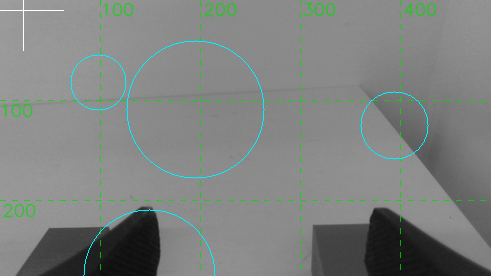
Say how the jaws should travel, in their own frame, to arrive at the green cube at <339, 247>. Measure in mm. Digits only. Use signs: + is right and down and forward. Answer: 61, 85, 106
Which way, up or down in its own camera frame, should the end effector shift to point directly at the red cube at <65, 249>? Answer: down
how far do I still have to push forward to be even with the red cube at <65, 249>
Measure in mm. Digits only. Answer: 110
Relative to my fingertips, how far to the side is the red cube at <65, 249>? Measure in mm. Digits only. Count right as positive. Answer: -138
